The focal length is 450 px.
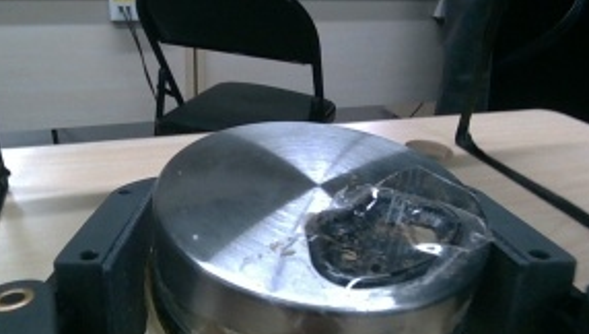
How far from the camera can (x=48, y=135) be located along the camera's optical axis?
4.682ft

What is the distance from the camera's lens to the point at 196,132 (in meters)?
1.037

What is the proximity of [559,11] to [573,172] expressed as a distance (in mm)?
1052

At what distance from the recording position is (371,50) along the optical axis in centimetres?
173.1

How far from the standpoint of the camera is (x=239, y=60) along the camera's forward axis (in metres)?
1.550

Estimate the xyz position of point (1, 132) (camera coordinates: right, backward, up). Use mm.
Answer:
(-951, -1359, 112)

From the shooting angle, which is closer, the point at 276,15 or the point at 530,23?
the point at 276,15

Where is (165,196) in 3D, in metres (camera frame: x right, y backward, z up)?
(-0.024, -0.081, -0.006)

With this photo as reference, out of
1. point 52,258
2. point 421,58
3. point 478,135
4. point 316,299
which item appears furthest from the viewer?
point 421,58

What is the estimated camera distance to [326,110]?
3.722 ft

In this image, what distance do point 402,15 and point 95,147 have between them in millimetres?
1461

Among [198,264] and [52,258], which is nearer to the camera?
[198,264]

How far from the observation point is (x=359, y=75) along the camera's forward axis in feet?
5.769

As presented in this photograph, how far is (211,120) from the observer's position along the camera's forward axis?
3.572ft

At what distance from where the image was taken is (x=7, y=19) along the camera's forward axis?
1.219 m

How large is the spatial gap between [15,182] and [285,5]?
62.5cm

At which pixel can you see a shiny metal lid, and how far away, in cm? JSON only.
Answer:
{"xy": [305, 231], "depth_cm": 7.6}

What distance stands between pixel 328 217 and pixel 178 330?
0.106ft
